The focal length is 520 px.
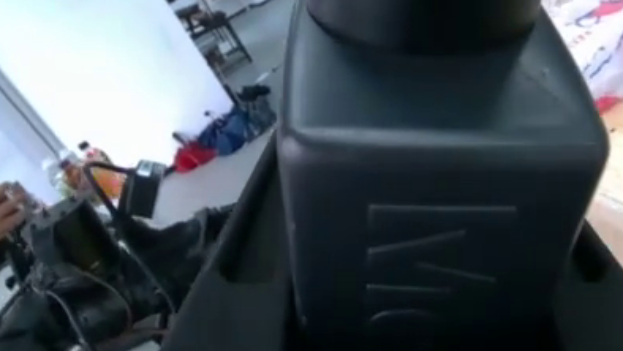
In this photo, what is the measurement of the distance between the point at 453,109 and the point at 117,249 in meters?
0.463

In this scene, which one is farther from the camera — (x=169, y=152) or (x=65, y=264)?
(x=169, y=152)

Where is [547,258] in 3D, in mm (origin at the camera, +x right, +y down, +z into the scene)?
(30, 10, 63)

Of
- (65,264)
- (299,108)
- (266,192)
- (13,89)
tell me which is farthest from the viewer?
(13,89)

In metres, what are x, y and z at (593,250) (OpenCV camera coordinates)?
(0.049, 0.013, 0.085)

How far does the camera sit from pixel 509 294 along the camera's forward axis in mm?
67

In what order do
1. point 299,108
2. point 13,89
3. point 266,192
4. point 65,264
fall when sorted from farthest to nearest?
1. point 13,89
2. point 65,264
3. point 266,192
4. point 299,108

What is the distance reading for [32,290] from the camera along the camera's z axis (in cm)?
49.0

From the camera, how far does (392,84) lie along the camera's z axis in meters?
0.060

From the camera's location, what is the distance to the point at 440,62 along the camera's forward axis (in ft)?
0.205

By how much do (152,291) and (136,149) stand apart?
11.989 ft

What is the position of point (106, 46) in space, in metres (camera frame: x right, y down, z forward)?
(-1.385, -0.883, 3.606)

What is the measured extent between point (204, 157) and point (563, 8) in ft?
12.031

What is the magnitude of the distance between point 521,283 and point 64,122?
4.073 m

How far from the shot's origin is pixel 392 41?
0.207 ft

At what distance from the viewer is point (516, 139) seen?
54mm

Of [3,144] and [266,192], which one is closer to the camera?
[266,192]

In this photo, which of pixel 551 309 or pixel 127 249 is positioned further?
pixel 127 249

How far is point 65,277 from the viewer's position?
464mm

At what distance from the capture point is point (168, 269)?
47.1 centimetres

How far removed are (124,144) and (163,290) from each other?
11.991ft

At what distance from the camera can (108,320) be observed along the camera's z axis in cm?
47.4

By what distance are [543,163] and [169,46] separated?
3.869 m
